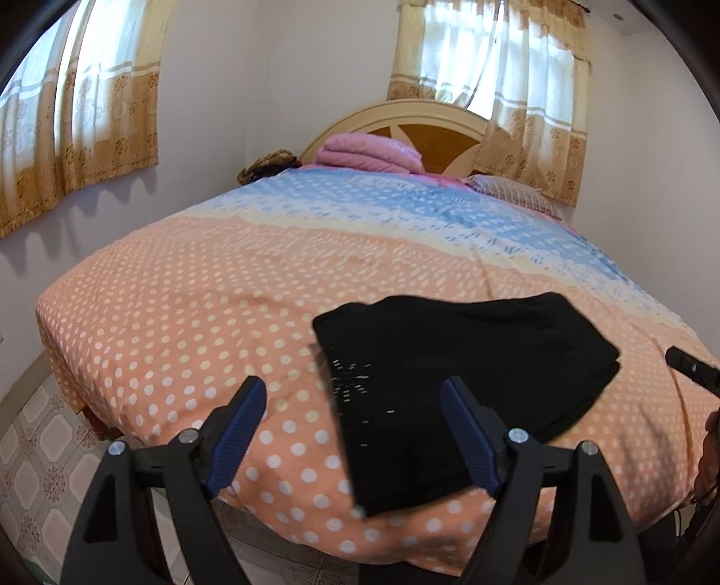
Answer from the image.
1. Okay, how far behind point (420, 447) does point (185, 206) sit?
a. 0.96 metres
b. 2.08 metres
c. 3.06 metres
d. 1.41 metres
d.
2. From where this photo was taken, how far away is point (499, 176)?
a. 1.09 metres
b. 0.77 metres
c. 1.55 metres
c.
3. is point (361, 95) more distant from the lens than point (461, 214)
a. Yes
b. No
a.
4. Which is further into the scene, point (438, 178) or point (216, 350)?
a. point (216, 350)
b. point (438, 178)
b.
